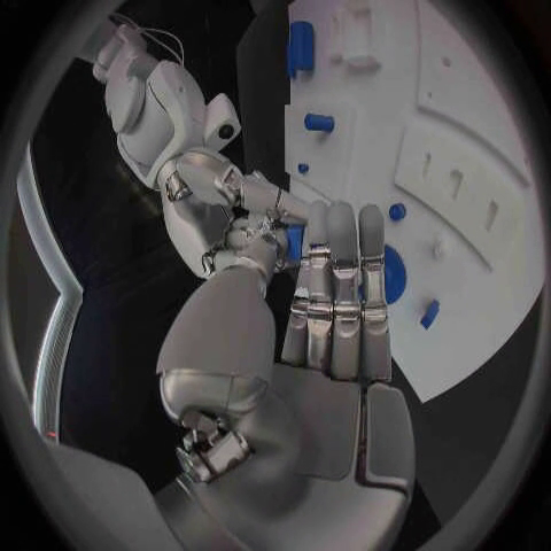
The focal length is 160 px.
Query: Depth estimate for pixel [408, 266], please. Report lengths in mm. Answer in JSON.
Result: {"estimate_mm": 133}
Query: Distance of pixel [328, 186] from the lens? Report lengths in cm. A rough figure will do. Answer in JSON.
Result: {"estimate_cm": 20}
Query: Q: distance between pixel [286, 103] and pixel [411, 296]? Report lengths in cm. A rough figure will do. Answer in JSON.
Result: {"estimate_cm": 32}
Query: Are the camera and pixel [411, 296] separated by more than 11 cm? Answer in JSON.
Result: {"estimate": true}
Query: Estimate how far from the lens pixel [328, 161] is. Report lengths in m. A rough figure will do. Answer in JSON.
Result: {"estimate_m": 0.18}
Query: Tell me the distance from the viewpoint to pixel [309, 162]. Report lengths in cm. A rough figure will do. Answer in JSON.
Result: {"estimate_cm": 22}
